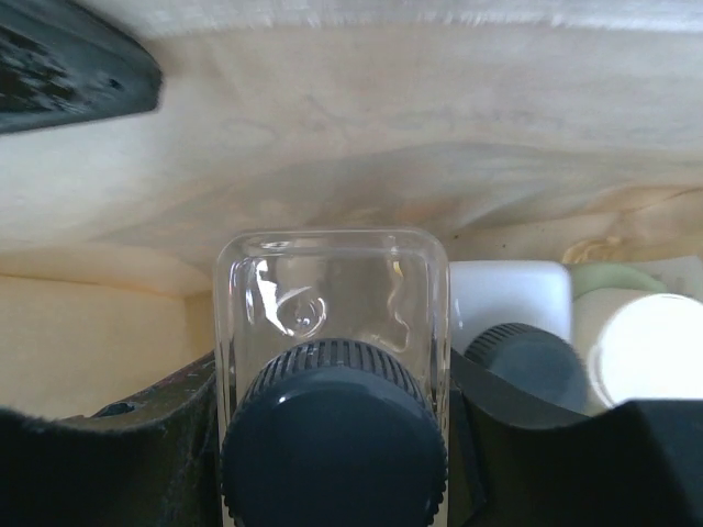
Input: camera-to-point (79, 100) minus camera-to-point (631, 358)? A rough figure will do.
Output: -7 cm
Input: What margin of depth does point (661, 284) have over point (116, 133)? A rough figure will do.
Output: 7 cm
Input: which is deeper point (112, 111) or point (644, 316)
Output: Point (644, 316)
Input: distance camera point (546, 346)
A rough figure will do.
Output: 12 cm
